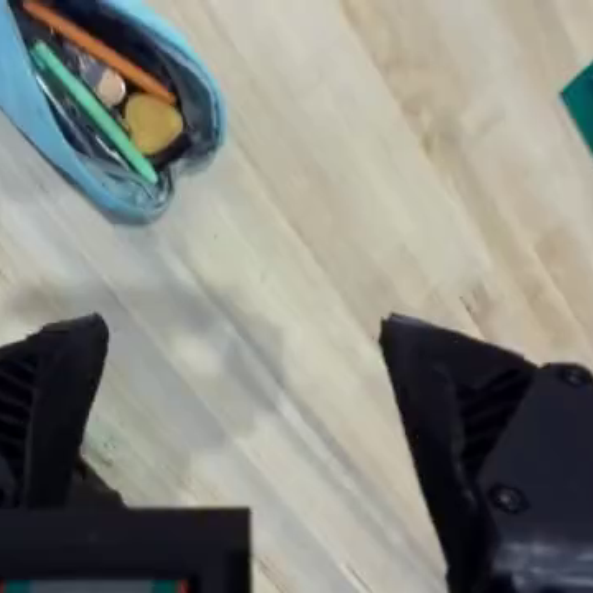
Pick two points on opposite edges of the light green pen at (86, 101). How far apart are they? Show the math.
Actual span: about 11.4 cm
Edges: (35, 43), (157, 181)
Apparent span = sqrt((157 - 35)^2 + (181 - 43)^2) = 184 px
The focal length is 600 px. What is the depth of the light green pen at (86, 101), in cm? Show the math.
Depth = focal length * actual span / apparent span = 600 * 11.4 / 184 = 37.2 cm
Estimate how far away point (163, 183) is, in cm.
42.2
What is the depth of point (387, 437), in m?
0.539
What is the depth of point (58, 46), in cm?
39.3
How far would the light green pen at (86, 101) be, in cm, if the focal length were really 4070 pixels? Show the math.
Depth = focal length * actual span / apparent span = 4070 * 11.4 / 184 = 252.2 cm
